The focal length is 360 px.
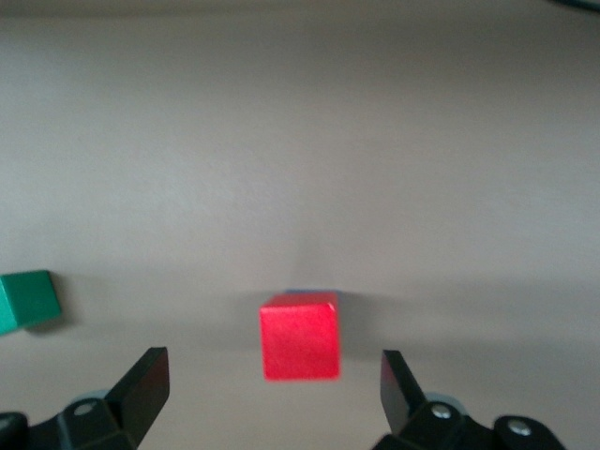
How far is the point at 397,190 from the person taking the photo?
0.325m

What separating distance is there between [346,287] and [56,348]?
301 mm

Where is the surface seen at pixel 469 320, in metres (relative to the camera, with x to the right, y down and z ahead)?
(0.145, 0.081, 0.314)

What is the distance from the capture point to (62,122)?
37.2 cm

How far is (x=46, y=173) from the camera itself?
0.373 metres

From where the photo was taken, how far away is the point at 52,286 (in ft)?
1.204

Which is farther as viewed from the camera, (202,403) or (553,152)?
(202,403)

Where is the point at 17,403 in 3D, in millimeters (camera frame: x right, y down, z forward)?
(-293, 182, 371)

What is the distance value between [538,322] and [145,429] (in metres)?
0.313

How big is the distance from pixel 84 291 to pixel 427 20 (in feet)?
1.374

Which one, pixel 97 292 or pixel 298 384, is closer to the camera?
pixel 298 384

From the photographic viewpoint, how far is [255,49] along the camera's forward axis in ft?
1.135

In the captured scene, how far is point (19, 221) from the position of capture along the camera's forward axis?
1.233ft

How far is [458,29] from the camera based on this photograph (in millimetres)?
321

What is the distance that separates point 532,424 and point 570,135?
0.299 m

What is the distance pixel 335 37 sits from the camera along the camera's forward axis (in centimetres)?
33.6

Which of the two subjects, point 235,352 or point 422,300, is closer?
point 422,300

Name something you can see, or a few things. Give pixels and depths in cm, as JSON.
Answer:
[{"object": "red block", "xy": [301, 336], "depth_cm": 24.8}]
